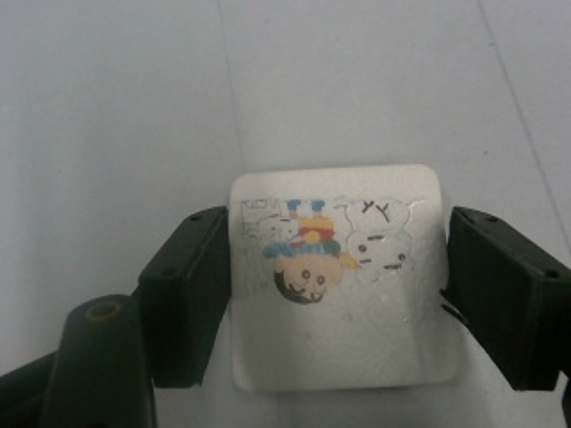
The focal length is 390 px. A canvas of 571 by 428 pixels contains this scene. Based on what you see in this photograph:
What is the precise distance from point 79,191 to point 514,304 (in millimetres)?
116

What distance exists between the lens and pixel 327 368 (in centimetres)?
8.2

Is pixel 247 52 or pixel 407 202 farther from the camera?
pixel 247 52

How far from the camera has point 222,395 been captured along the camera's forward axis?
0.327ft

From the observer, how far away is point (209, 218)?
0.087 meters

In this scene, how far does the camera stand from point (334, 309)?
83mm

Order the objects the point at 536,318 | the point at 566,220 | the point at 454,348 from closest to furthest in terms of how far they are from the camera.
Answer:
the point at 536,318 → the point at 454,348 → the point at 566,220

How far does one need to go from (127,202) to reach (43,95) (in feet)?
0.155

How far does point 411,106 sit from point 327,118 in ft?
0.089

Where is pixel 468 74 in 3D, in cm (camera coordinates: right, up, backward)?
(6.0, 4.6, -12.4)

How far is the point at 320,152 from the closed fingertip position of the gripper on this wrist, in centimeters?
2.8

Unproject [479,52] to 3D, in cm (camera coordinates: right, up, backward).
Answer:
(6.5, 5.4, -12.6)

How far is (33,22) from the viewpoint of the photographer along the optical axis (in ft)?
0.439

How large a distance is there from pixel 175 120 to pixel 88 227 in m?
0.041

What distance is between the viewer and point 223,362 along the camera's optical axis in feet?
0.316

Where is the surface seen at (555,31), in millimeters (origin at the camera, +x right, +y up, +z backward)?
(93, 63, -127)

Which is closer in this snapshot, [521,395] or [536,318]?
[536,318]

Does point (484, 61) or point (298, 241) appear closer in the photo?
point (298, 241)

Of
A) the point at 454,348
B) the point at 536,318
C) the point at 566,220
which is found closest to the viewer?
the point at 536,318

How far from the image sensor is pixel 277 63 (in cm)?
12.7

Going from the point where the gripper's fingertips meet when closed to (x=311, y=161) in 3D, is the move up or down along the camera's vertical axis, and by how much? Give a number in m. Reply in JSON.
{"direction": "up", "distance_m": 0.025}

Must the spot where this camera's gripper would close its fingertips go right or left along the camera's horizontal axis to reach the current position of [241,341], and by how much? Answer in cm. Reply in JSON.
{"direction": "left", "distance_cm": 2.4}

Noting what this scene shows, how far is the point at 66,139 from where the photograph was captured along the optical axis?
0.401 ft

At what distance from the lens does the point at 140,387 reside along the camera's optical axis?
0.163ft

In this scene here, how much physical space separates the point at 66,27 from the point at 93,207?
0.215ft

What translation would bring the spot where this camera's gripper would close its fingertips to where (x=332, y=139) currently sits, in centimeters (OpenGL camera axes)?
(0.0, 3.1, -0.8)

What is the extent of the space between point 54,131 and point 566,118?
0.162 meters
